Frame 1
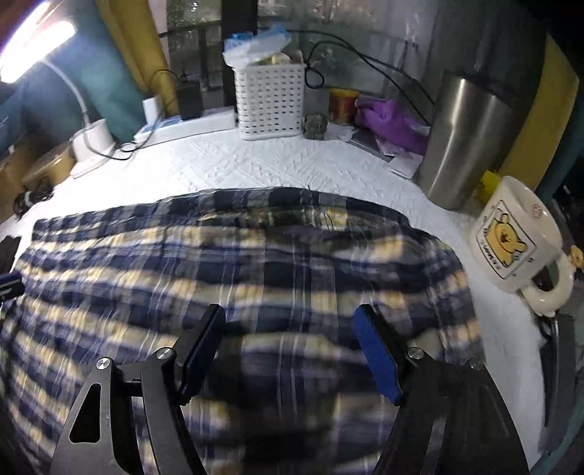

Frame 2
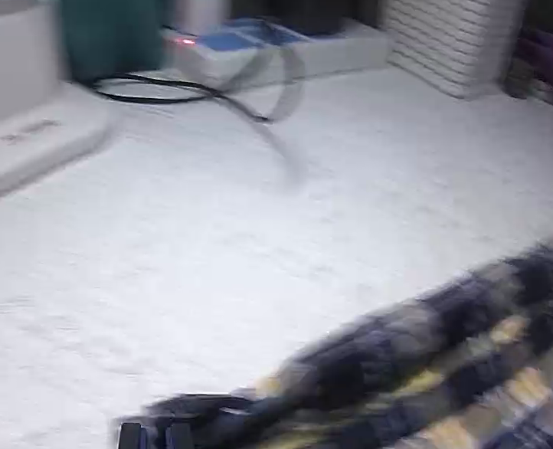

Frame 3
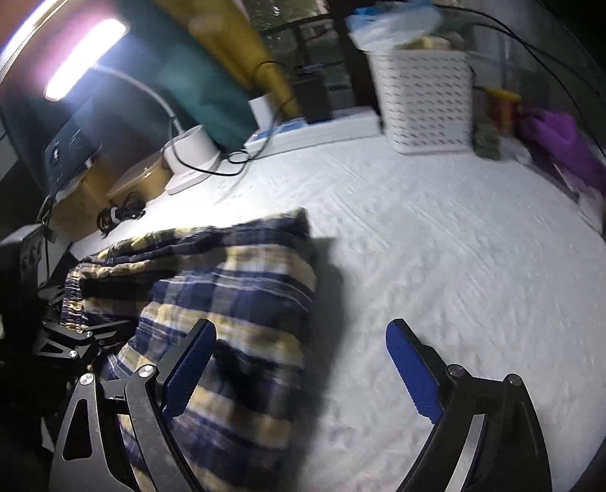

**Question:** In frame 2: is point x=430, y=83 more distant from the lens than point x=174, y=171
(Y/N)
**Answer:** Y

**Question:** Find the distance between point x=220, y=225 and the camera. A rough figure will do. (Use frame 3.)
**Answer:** 22 cm.

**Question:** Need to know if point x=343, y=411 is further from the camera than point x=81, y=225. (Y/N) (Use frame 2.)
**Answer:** N

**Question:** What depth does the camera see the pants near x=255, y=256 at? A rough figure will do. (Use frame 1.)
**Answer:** Depth: 14 cm.

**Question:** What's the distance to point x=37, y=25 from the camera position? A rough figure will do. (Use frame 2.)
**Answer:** The camera is 20 cm from point x=37, y=25.

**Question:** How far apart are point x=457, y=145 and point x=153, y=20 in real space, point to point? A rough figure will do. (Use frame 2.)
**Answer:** It's about 20 cm.

